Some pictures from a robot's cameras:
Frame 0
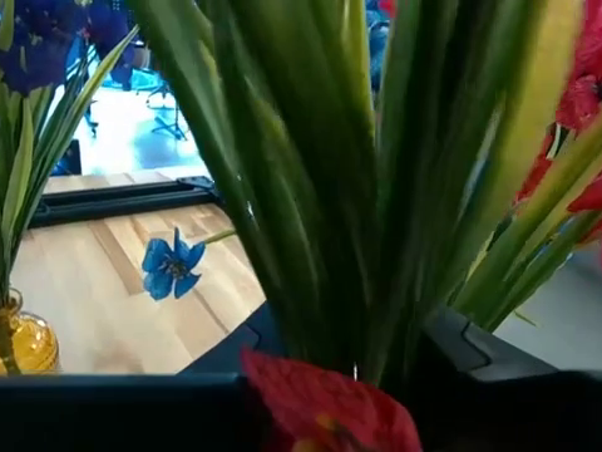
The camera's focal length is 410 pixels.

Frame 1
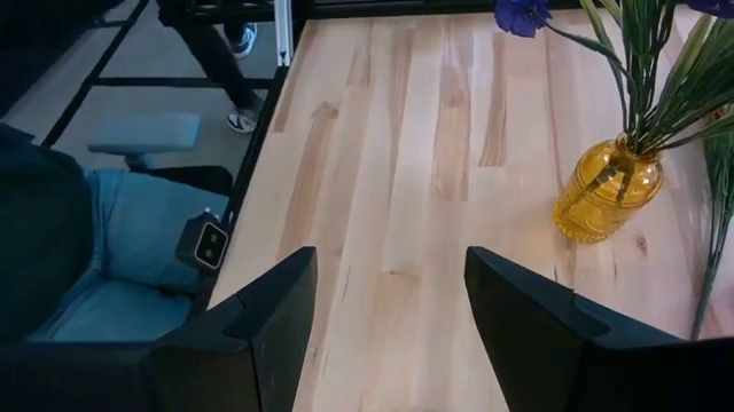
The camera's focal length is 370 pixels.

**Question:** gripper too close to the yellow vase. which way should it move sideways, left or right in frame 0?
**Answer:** right

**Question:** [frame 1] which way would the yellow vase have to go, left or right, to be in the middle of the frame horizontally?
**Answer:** left

